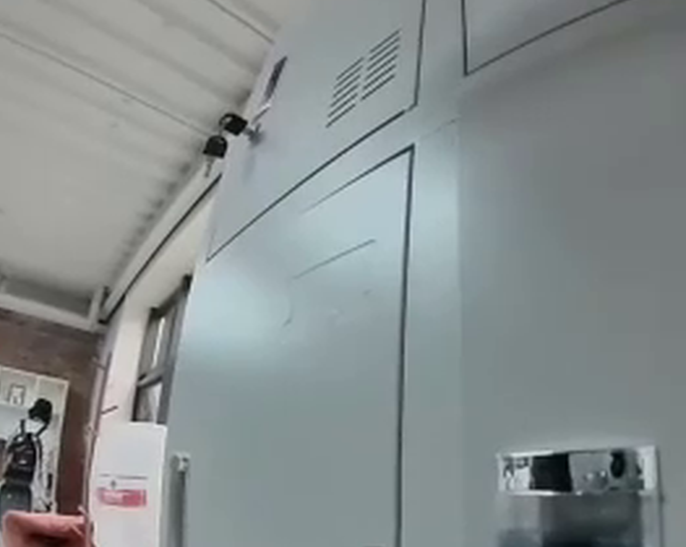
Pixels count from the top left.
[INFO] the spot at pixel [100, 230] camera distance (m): 3.40
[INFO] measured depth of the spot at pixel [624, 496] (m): 0.08
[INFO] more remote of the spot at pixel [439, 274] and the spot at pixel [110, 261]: spot at pixel [110, 261]
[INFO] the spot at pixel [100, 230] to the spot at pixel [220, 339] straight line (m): 3.72
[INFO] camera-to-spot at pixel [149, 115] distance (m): 2.33
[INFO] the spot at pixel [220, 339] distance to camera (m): 0.30
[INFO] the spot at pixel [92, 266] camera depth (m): 3.99
